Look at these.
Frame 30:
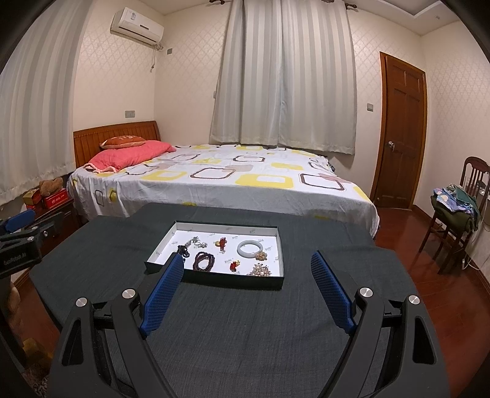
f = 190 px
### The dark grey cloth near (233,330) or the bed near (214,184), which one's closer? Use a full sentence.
In the comparison between the bed near (214,184) and the dark grey cloth near (233,330), the closer to the camera is the dark grey cloth.

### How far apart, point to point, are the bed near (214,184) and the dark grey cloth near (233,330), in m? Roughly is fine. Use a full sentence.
The real-world distance between the bed near (214,184) and the dark grey cloth near (233,330) is approximately 0.63 metres.

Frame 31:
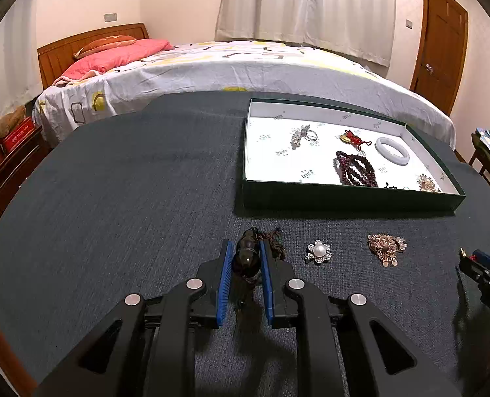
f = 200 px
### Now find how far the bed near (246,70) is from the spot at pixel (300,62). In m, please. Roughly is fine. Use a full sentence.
Going straight from the spot at pixel (300,62) to the bed near (246,70) covers 0.16 metres.

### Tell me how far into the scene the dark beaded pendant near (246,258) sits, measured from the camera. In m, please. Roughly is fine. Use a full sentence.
The distance between the lens and the dark beaded pendant near (246,258) is 0.11 metres.

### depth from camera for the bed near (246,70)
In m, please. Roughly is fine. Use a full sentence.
The picture puts the bed near (246,70) at a depth of 0.49 metres.

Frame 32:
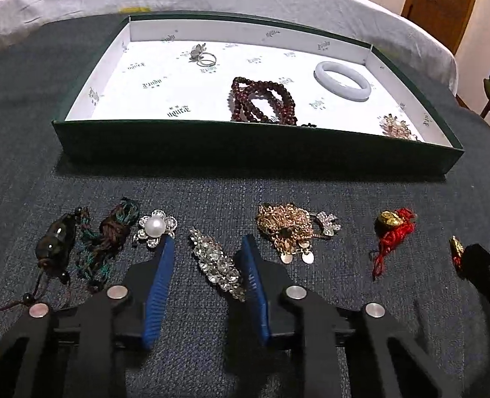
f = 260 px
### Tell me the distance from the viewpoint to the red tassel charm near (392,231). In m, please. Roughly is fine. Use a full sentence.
The red tassel charm near (392,231) lies at roughly 0.15 metres from the camera.

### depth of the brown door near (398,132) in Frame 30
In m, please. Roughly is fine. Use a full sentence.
Relative to the camera, the brown door near (398,132) in Frame 30 sits at a depth of 1.61 metres.

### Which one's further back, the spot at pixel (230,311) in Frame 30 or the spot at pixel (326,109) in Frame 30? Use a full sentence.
Of the spot at pixel (230,311) in Frame 30 and the spot at pixel (326,109) in Frame 30, the more distant from the viewpoint is the spot at pixel (326,109) in Frame 30.

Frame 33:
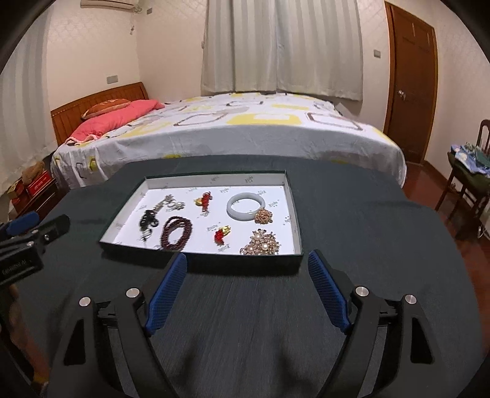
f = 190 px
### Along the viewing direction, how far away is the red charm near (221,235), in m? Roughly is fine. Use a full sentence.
The red charm near (221,235) sits 0.27 metres from the camera.

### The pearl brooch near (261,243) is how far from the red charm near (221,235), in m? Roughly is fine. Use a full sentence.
A string stretched from the red charm near (221,235) to the pearl brooch near (261,243) would measure 0.06 metres.

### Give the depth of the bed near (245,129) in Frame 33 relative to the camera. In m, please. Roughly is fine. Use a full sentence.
From where the picture was taken, the bed near (245,129) in Frame 33 is about 0.55 metres away.

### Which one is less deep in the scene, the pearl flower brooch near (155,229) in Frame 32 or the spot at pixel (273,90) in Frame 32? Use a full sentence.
Of the pearl flower brooch near (155,229) in Frame 32 and the spot at pixel (273,90) in Frame 32, the shallower in depth is the pearl flower brooch near (155,229) in Frame 32.

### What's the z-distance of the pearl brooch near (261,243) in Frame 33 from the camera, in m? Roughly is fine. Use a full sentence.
Looking through the camera, the pearl brooch near (261,243) in Frame 33 is about 0.26 metres away.

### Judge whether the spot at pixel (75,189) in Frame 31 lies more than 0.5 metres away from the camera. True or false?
False.

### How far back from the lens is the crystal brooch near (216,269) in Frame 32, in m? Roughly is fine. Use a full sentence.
Along the camera's viewing axis, the crystal brooch near (216,269) in Frame 32 is 0.12 metres out.

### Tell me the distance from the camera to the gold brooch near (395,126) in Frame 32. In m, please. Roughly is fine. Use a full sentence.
The z-distance from the camera to the gold brooch near (395,126) in Frame 32 is 0.22 metres.

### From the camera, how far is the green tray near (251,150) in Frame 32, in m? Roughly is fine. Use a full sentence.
The range from the camera to the green tray near (251,150) in Frame 32 is 0.15 metres.

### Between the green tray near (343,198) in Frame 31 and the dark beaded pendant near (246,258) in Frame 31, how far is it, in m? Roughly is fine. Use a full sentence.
From the dark beaded pendant near (246,258) in Frame 31 to the green tray near (343,198) in Frame 31 it is 0.11 metres.

